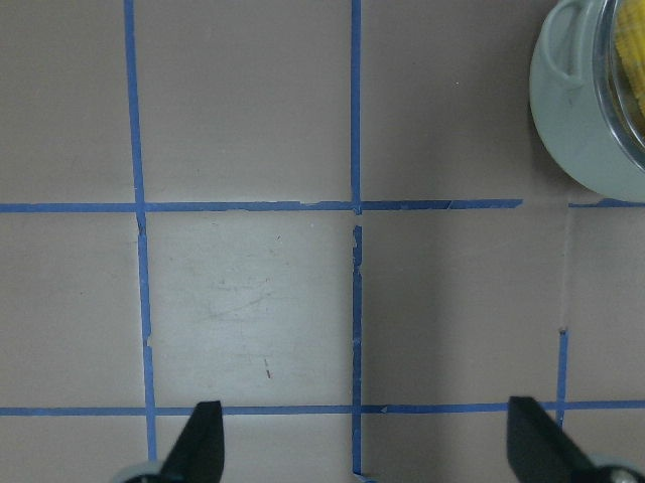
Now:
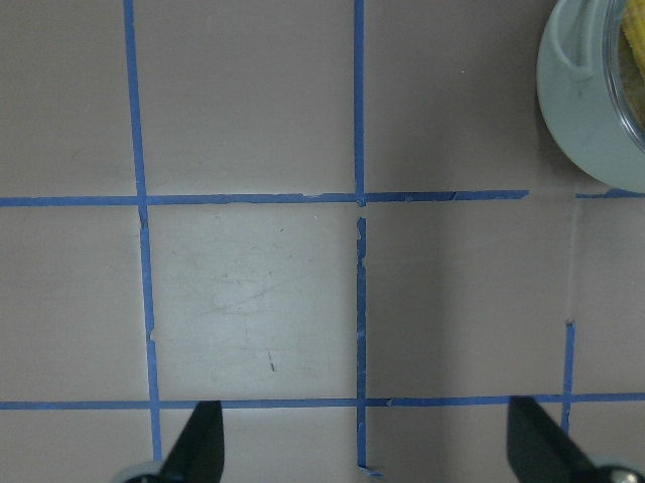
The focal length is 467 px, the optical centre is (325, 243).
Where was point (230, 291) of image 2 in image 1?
[227, 297]
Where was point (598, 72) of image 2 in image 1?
[588, 84]
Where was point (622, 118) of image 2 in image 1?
[611, 127]
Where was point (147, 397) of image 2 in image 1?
[143, 404]
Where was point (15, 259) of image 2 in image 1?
[13, 265]
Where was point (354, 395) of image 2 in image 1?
[349, 402]
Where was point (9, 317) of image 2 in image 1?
[7, 323]
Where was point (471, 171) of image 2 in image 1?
[465, 180]
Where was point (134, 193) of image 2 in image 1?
[133, 200]
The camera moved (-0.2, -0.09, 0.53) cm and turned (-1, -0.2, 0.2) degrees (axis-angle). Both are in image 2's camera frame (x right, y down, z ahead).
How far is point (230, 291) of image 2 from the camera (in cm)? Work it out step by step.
Same point in image 1: (227, 297)
Lens distortion: small
With the camera's turn undone = (227, 297) rotated by (1, 0.2, -0.2) degrees = (229, 289)
Parallax in y = 289 - 291 = -2 px, too small to triangulate
Estimated depth ≈ 53.3 cm
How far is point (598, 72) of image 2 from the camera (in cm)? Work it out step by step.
Same point in image 1: (588, 84)
Lens distortion: small
With the camera's turn undone = (588, 84) rotated by (1, 0.2, -0.2) degrees = (591, 74)
Parallax in x = 591 - 598 = -7 px, too small to triangulate
Estimated depth ≈ 38.8 cm
